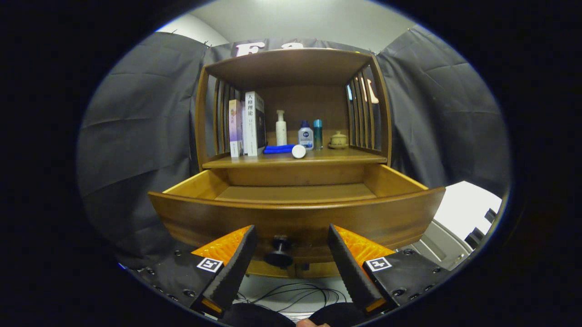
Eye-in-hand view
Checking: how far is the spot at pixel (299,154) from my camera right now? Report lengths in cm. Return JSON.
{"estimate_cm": 39.4}
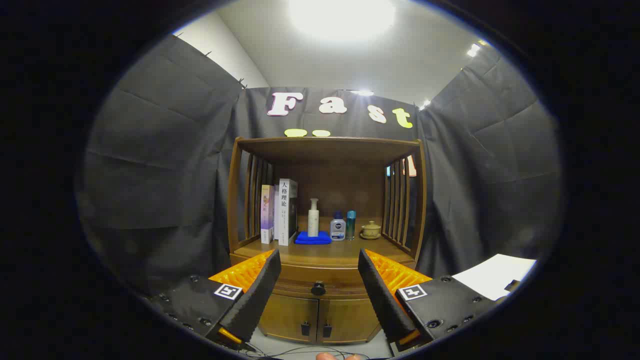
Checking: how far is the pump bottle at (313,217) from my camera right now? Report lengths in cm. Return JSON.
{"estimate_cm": 62.8}
